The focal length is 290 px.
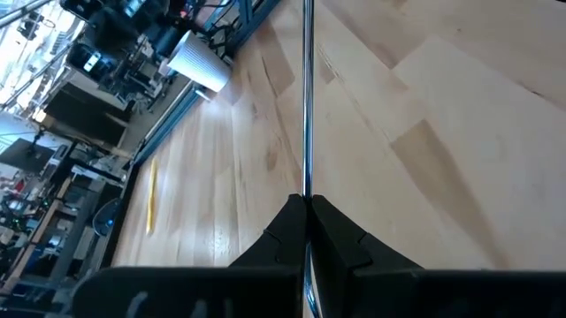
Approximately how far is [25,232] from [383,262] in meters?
4.40

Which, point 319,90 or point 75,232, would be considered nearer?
point 319,90

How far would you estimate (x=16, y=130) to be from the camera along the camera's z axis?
11.898 ft

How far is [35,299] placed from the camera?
10.310ft

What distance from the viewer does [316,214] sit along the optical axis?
0.09m

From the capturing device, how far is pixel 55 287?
3.05m

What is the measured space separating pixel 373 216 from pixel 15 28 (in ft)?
17.66

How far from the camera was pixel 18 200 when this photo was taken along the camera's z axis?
10.785 ft

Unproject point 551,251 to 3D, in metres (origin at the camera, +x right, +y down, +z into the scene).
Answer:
(0.132, 0.044, 0.141)

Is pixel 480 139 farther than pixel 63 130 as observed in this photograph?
No

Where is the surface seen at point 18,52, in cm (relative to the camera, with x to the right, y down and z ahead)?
(-353.4, -145.3, 377.5)

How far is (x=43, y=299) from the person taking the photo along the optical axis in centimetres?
318.7

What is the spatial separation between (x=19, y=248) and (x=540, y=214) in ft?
14.34

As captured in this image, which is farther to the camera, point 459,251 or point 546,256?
point 459,251

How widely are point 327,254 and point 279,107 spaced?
0.34 meters

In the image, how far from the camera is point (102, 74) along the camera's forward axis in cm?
47.2

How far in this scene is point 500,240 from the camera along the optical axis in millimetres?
157
